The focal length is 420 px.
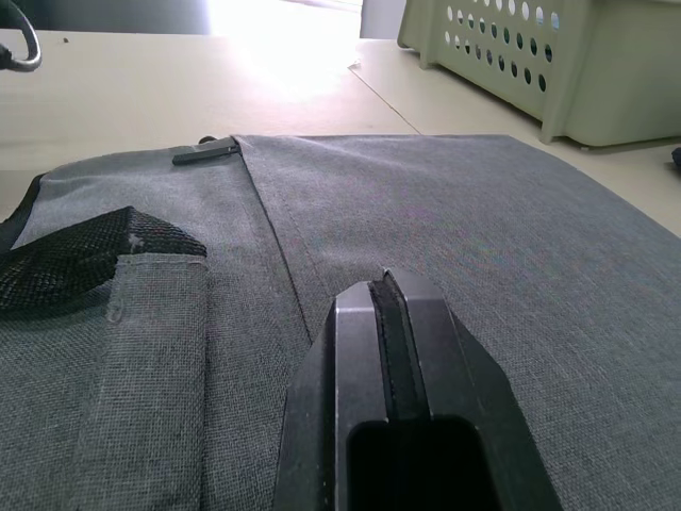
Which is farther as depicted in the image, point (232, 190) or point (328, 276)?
point (232, 190)

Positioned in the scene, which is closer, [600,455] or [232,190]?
[600,455]

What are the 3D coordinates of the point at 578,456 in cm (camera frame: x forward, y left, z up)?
(8.8, -5.1, -4.3)

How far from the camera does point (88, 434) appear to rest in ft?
0.26

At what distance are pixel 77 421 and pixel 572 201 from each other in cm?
21.2

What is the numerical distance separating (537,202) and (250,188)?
130 millimetres

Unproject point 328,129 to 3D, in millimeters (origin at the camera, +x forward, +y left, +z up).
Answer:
(323, 8, 95)

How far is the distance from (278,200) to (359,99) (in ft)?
0.81

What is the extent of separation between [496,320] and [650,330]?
1.95 inches

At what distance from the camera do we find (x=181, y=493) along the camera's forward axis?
7.5 centimetres

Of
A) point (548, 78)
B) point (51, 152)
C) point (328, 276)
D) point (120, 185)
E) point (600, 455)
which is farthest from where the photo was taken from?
point (548, 78)

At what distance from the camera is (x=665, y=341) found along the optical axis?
0.395ft

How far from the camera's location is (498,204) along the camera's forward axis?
183 mm

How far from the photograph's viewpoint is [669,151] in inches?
14.24

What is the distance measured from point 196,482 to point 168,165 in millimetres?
159

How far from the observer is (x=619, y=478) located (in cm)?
8.5

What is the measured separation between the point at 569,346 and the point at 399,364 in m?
0.07

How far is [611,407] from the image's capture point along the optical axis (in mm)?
99

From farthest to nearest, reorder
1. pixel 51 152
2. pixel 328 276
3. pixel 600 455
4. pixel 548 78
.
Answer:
pixel 548 78 > pixel 51 152 > pixel 328 276 > pixel 600 455

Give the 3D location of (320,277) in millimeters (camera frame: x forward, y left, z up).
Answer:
(129, 5, -7)

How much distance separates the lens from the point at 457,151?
0.775ft

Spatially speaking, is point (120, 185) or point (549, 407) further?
point (120, 185)

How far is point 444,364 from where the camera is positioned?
62 millimetres
